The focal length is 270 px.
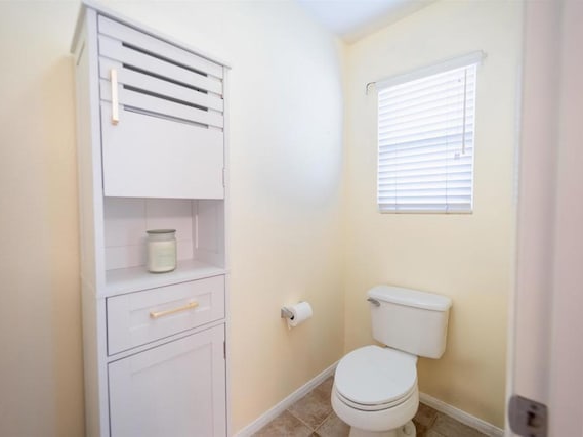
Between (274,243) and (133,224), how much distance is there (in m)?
0.71

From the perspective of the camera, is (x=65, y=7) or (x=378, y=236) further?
(x=378, y=236)

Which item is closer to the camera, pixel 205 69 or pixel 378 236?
pixel 205 69

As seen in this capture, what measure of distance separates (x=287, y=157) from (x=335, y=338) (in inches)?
54.7

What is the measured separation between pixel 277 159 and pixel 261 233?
0.44m

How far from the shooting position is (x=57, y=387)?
107cm

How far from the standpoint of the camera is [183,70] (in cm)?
103

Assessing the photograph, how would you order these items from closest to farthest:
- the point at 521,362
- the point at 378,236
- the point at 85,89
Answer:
the point at 521,362 → the point at 85,89 → the point at 378,236

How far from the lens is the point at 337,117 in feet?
6.50

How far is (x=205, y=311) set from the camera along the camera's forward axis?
1.11 meters

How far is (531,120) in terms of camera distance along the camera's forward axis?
311 millimetres

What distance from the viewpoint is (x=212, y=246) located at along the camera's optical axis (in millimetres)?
1242

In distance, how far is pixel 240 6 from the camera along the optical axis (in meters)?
1.41

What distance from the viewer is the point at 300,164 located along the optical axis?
1730 millimetres

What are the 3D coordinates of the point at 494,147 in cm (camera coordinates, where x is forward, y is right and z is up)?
(142, 109, 38)

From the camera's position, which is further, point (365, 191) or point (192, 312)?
point (365, 191)

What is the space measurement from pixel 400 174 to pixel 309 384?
1.54m

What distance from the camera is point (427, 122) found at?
1.64m

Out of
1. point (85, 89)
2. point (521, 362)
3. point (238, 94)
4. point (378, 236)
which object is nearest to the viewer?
point (521, 362)

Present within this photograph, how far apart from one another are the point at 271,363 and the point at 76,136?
4.76 feet

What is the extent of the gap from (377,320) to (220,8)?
1.90 m

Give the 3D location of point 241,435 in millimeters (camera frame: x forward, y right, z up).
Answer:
(1455, -260, -1143)

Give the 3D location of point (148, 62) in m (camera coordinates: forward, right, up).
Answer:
(0.95, -0.48, 0.52)
